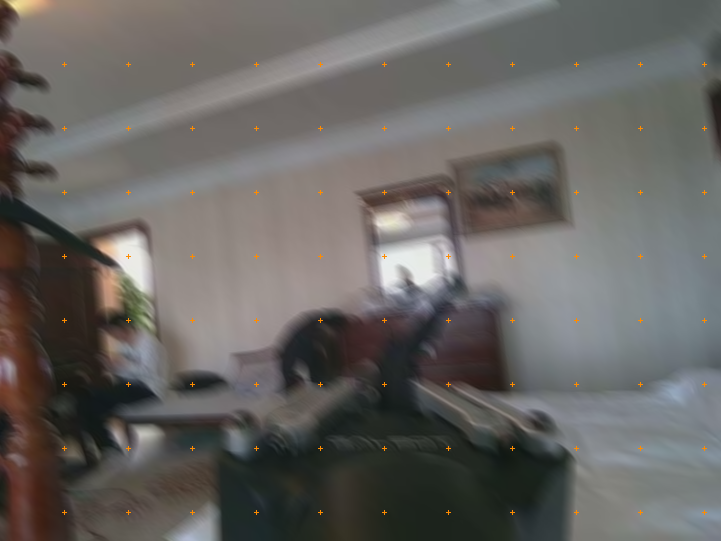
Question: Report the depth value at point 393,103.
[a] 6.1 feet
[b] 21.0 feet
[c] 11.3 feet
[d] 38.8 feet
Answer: [c]

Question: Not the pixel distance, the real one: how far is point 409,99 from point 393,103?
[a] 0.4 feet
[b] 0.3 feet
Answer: [a]

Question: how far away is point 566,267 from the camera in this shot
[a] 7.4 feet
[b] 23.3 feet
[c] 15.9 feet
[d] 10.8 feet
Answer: [d]

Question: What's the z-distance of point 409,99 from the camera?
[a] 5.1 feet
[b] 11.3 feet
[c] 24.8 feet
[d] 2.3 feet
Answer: [b]

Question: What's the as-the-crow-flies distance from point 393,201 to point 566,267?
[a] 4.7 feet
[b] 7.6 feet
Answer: [a]

